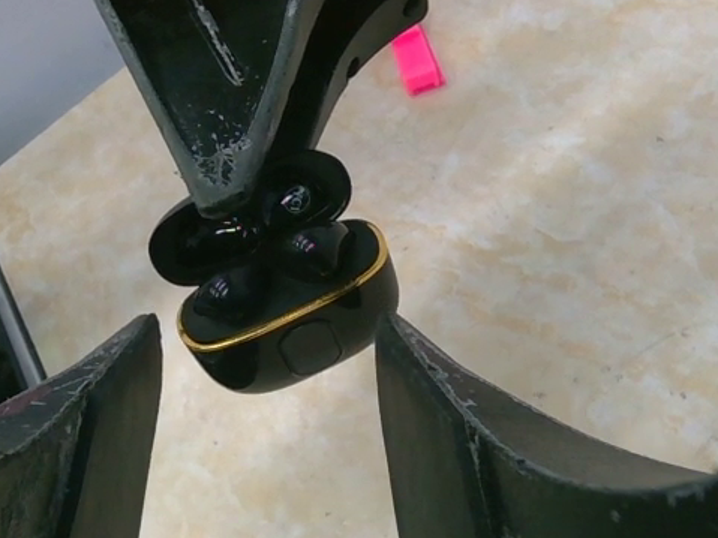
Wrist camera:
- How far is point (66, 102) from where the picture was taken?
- The camera is 0.679 metres from point (66, 102).
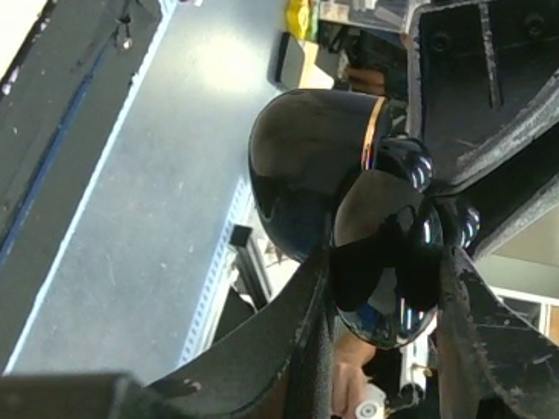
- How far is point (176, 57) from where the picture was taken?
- The camera is 0.597 metres from point (176, 57).
